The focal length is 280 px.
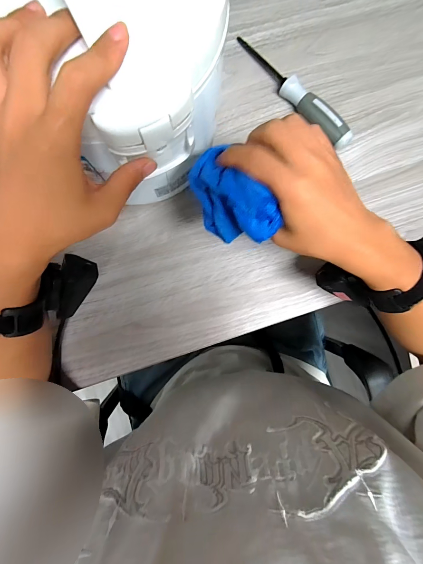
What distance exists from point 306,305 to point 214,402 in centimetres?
17.2

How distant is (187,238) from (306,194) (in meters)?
0.194

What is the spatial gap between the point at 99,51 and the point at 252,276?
0.276 m

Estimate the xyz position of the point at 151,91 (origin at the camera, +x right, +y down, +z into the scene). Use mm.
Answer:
(-39, -123, 180)

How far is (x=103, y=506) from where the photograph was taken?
8.45 inches

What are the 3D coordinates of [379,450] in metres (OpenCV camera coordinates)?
(0.141, 0.141, 0.236)

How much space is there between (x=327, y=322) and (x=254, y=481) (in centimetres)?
78.8

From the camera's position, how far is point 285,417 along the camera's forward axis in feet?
0.948

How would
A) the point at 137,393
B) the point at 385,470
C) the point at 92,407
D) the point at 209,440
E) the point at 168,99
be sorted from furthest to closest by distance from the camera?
1. the point at 137,393
2. the point at 92,407
3. the point at 209,440
4. the point at 385,470
5. the point at 168,99

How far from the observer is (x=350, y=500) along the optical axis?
19.9 cm

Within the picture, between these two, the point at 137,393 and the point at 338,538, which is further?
the point at 137,393

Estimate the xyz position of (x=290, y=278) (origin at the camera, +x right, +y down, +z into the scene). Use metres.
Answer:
(0.106, -0.005, 0.376)

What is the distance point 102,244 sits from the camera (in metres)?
0.364

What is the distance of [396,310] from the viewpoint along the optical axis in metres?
0.269

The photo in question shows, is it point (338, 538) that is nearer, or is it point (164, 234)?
point (338, 538)

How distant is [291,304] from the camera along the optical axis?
37.7 centimetres

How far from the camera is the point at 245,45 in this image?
388 millimetres

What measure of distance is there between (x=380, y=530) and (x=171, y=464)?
0.518 feet

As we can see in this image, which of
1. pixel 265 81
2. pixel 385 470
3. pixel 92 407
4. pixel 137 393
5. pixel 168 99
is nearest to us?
pixel 168 99

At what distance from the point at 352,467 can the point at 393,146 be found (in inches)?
15.81

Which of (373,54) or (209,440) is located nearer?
(209,440)

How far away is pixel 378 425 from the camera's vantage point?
28.6cm

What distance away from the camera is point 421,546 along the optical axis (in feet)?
0.583
